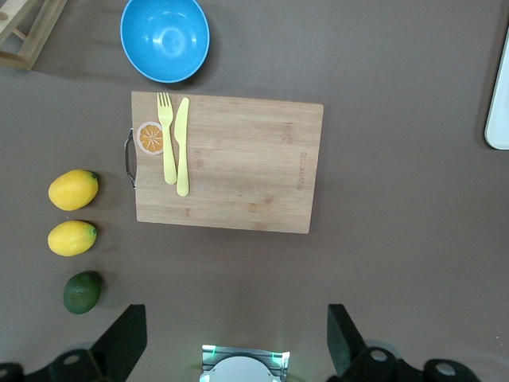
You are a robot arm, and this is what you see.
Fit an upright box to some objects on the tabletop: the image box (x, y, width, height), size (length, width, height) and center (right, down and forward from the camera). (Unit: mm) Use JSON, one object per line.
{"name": "yellow lemon", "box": [49, 170, 50, 41], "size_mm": [74, 62, 59], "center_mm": [-310, -6, 547]}
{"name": "yellow lemon", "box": [48, 220, 49, 36], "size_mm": [74, 58, 60], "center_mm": [-328, 81, 570]}
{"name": "green lime", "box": [64, 271, 38, 43], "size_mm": [70, 57, 59], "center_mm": [-329, 192, 601]}

